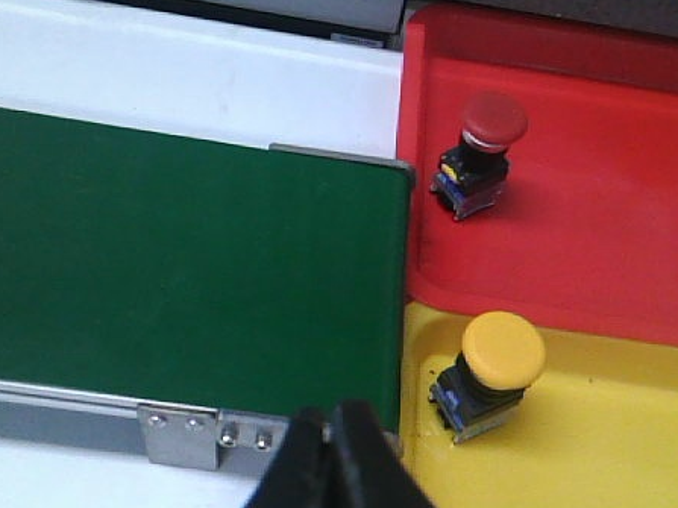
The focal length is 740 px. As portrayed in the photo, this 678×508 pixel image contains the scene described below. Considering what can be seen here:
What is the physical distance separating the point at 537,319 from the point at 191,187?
192 millimetres

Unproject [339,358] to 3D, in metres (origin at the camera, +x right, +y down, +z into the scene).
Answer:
(0.000, 0.047, 0.331)

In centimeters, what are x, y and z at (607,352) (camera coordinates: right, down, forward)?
(14.3, 5.3, 40.3)

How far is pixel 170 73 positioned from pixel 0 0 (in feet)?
0.454

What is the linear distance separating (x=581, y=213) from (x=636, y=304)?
7.0cm

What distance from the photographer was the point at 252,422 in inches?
12.19

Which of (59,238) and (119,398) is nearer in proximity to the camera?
(119,398)

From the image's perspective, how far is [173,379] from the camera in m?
0.316

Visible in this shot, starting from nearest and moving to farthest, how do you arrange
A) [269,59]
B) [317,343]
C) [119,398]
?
[119,398] < [317,343] < [269,59]

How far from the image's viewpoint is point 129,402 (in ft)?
1.023

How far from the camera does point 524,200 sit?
48.5cm

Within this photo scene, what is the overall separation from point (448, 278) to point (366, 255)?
0.094 meters

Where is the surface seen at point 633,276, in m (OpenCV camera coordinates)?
(0.178, 0.014, 0.458)

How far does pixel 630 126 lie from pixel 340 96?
20.6cm

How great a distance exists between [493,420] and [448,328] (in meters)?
0.053

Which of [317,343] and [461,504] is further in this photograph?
[461,504]

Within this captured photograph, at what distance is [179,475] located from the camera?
364 mm

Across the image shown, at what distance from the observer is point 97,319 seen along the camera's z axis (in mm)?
327

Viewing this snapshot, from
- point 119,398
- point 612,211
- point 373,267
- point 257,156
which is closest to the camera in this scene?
point 119,398

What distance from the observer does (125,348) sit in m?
0.322

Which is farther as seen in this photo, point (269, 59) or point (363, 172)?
point (269, 59)

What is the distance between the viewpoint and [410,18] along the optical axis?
529 mm

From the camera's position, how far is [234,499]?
36.1 centimetres
